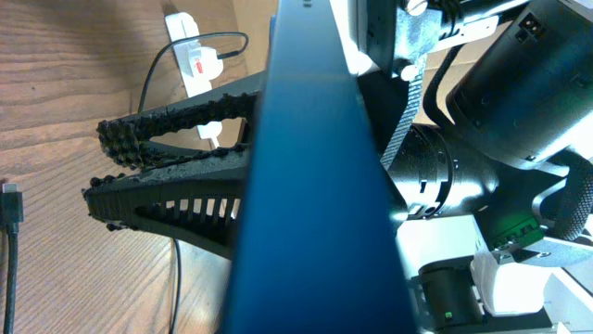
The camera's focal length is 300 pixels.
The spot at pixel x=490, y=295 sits 30 cm from the camera.
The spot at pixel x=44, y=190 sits 24 cm from the camera.
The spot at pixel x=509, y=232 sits 17 cm from the camera.
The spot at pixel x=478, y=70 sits 14 cm from the camera.
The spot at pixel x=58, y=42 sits 28 cm from the camera.
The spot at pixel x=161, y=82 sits 44 cm from the camera.
